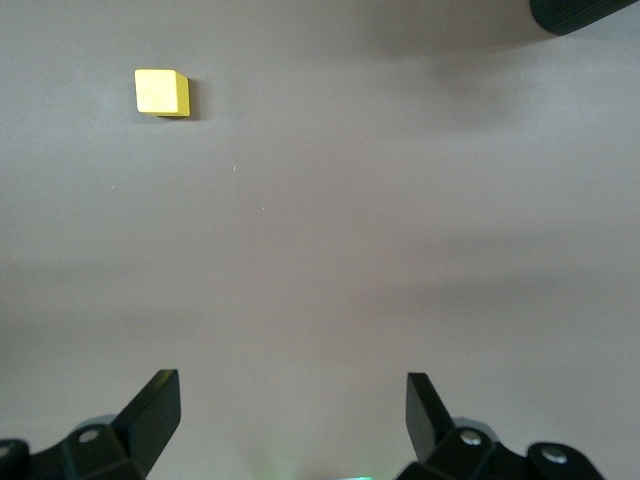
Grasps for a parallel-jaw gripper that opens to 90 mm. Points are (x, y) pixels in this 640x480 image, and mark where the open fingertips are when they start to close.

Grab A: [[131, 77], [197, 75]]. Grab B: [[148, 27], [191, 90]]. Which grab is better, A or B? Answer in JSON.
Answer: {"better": "A", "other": "slips"}

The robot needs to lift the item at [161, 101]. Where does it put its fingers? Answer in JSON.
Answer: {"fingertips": [[162, 63], [168, 126]]}

